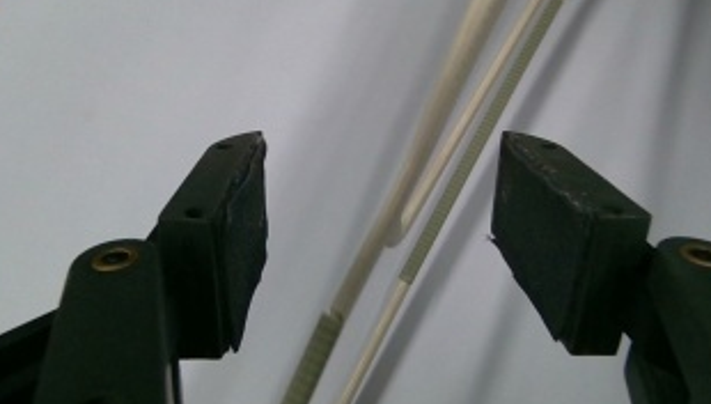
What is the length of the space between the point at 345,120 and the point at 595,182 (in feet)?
0.556

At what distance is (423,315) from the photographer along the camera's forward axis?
0.662 ft

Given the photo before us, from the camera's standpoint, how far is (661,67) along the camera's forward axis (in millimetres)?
228

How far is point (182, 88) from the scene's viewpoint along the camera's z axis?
0.887ft

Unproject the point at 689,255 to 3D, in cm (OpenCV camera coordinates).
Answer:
(4.9, 0.8, 7.4)

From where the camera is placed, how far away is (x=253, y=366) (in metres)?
0.204

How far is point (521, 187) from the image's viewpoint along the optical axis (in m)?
0.097

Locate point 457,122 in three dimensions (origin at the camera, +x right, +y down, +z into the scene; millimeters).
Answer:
(48, -37, 233)

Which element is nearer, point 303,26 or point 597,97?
point 597,97

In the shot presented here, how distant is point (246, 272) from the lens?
93 mm

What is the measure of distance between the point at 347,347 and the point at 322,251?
4.2 cm

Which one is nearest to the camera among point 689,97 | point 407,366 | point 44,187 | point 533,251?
point 533,251

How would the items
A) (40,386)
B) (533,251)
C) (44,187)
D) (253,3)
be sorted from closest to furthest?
(40,386) < (533,251) < (44,187) < (253,3)

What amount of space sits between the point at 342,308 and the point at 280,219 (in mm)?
51

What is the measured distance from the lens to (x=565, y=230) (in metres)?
0.083

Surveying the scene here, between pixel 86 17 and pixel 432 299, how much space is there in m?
0.277

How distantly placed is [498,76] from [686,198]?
96mm

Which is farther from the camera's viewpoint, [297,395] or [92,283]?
[297,395]

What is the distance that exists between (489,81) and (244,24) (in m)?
0.144

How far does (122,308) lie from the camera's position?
64 millimetres

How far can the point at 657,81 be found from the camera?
226 mm

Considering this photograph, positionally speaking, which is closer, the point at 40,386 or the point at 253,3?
the point at 40,386

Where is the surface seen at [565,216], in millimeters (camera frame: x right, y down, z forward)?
(35, 2, 83)
